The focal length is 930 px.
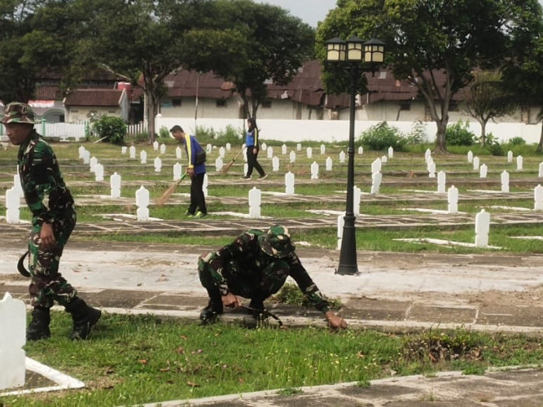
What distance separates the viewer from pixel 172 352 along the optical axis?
688cm

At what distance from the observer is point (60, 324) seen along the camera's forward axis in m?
7.80

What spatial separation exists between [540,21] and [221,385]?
3805 centimetres

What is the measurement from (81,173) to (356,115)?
3621 cm

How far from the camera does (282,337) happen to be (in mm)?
7367

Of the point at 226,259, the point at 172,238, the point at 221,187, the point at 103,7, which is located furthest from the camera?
the point at 103,7

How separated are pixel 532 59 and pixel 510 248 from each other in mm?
28911

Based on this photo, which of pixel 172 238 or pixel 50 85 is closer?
pixel 172 238

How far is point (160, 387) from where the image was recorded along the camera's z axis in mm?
5976

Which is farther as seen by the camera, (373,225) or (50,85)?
(50,85)

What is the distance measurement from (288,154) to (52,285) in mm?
33441

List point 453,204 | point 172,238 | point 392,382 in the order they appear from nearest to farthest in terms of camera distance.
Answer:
point 392,382
point 172,238
point 453,204

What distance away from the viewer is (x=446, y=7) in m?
40.1

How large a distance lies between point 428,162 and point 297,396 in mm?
25113

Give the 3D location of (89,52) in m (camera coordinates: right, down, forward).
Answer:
(-8.89, -7.36, 45.40)

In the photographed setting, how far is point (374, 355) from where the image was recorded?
22.4 feet

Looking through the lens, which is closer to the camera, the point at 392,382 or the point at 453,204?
the point at 392,382

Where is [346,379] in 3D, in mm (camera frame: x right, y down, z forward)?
(499, 1174, 6203)

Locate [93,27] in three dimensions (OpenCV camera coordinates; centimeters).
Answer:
(-980, -969, 5118)

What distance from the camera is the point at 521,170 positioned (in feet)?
101

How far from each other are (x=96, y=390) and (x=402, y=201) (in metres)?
15.0

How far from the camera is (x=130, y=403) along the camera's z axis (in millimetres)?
5566

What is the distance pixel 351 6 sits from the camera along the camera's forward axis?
40126 mm
